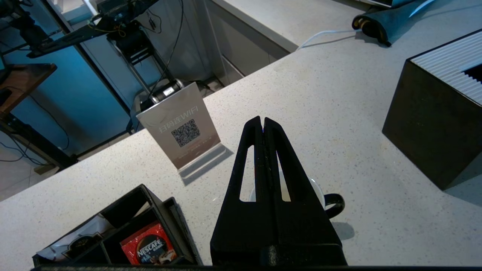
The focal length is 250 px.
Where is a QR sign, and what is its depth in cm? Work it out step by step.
Pixel: (180, 130)
Edge pixels: (175, 140), (197, 126)
Apparent size = √((197 - 175)² + (140 - 126)²) = 26 px
Actual size ≈ 4.4 cm
Depth = focal length · actual size / apparent size = 250 · 4.4 / 26 = 42.3 cm
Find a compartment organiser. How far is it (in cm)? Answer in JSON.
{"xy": [124, 226], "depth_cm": 33.1}
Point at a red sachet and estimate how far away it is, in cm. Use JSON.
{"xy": [148, 248], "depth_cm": 34.1}
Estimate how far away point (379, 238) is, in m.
0.338
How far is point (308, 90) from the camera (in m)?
0.538
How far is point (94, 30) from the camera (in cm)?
108.2
